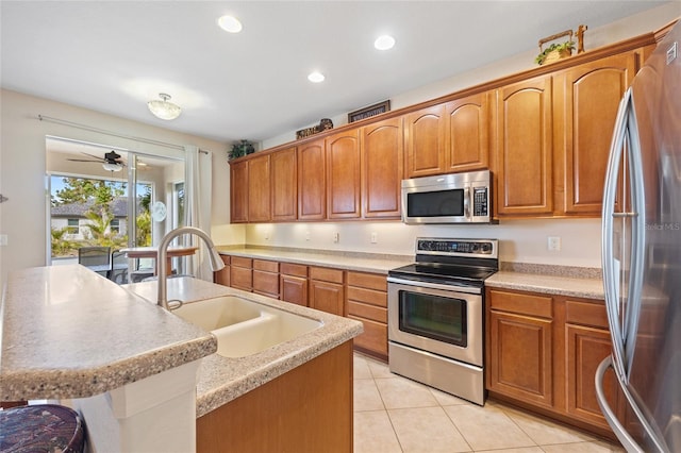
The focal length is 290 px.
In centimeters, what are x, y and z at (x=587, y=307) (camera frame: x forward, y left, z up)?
(170, -147, -48)

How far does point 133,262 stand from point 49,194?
1.16 meters

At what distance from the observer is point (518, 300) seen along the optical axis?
6.33ft

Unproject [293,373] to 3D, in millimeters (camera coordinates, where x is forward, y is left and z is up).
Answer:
(831, 137, -425)

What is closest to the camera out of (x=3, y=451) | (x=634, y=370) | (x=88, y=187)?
(x=3, y=451)

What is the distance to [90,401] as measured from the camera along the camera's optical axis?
767 millimetres

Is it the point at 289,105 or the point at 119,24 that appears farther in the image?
the point at 289,105

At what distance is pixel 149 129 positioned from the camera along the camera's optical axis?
3.90 meters

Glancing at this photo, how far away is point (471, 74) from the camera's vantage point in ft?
8.76

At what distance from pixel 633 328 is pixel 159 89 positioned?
387cm

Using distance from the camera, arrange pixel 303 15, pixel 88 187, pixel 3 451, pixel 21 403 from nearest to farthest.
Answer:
pixel 3 451, pixel 21 403, pixel 303 15, pixel 88 187

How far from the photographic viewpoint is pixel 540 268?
2.30 metres

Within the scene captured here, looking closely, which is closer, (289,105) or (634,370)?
(634,370)

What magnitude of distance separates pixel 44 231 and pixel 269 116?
2.77 meters

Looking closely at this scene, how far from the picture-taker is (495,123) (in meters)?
2.27

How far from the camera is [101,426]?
0.62m

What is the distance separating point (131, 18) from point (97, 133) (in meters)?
2.13

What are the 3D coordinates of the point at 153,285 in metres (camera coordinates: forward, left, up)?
(1.77, 1.15, -0.36)

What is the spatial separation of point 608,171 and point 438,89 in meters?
1.99

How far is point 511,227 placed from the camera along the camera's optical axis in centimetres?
246

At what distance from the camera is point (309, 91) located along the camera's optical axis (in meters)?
3.04

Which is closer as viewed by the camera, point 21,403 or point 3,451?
point 3,451

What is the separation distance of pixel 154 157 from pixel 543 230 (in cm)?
471
